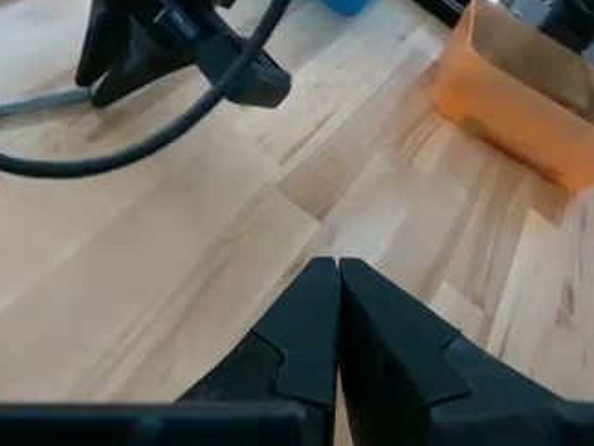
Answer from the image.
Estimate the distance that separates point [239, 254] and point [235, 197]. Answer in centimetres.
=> 4.2 cm
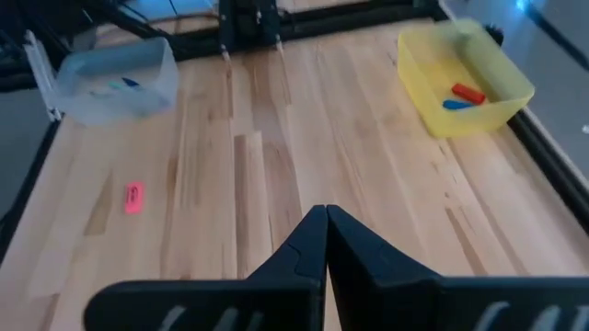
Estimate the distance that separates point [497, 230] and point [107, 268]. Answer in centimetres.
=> 48.5 cm
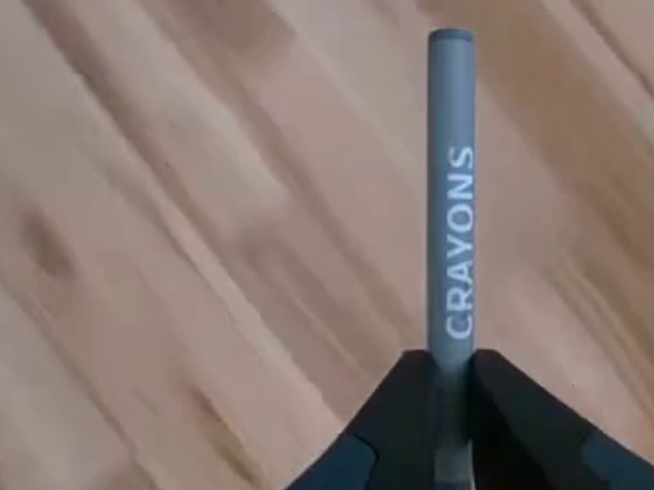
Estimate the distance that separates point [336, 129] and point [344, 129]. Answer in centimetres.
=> 0.3 cm
